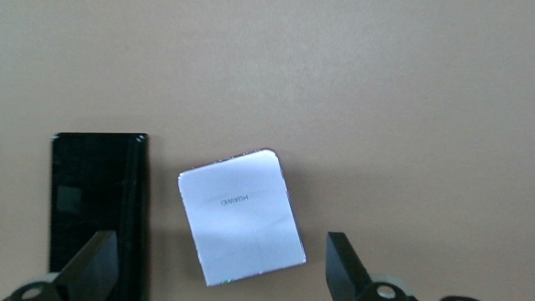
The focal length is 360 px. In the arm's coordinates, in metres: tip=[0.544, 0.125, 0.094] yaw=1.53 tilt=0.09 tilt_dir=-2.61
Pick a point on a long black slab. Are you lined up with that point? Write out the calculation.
Long black slab: at (99, 195)
Where the gripper would land: (235, 193)
Error right in the picture: about -0.100 m
Error up in the picture: about -0.003 m
Picture right, in the arm's axes = (cos(yaw), sin(yaw)) = (cos(1.53), sin(1.53)) = (0.041, 0.999)
Picture up, in the arm's axes = (-sin(yaw), cos(yaw)) = (-0.999, 0.041)
Move = error right * picture right + error up * picture up = -0.100 * (0.041, 0.999) + (-0.003) * (-0.999, 0.041) = (-0.001, -0.100) m
Goal = tip + move = (0.544, 0.125) + (-0.001, -0.100) = (0.543, 0.025) m
Length of the move = sqrt((-0.001)^2 + (-0.100)^2) = 0.100 m
Lined up (within 0.02 m)? 0.100 >= 0.02, so no
